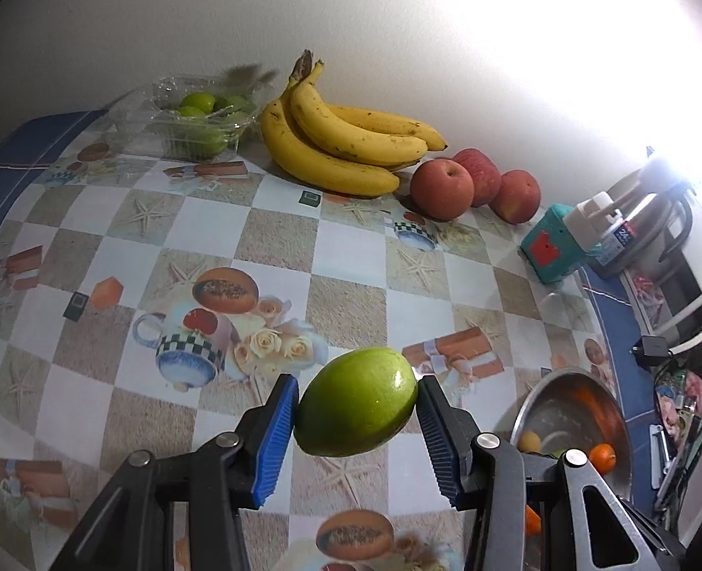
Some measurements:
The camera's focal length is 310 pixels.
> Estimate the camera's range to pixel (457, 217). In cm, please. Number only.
37.3
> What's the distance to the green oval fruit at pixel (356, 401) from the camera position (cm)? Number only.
10.2
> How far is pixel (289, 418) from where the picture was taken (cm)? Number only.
10.5
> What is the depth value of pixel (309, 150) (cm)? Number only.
30.0
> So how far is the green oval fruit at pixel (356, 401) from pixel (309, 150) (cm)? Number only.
27.2
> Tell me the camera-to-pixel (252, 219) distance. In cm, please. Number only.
27.1
